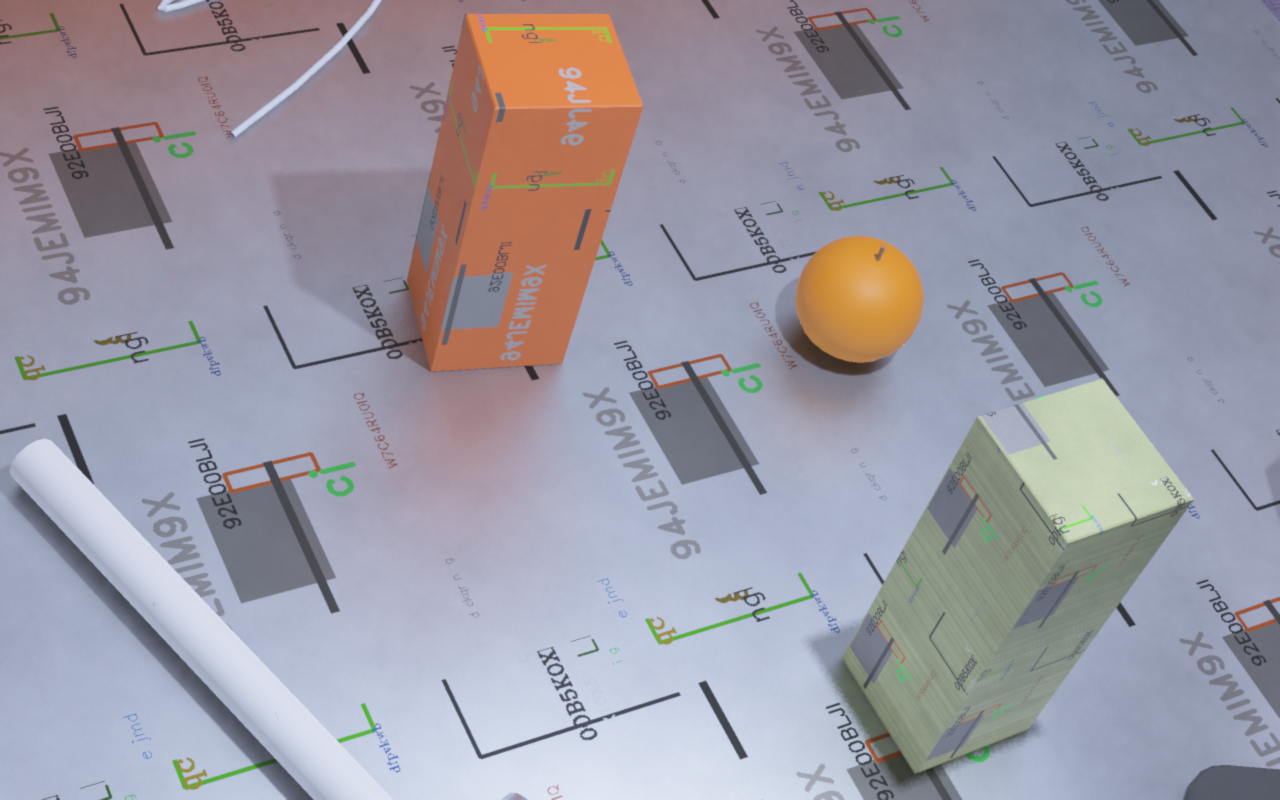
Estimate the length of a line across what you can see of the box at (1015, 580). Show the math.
Actual size ≈ 10.4 cm
Edges: (922, 514), (1094, 637)
Size in the image = √((1094 - 922)² + (637 - 514)²) = 211 px
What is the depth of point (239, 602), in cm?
101.0
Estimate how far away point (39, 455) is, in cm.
100.5
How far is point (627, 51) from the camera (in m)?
1.327
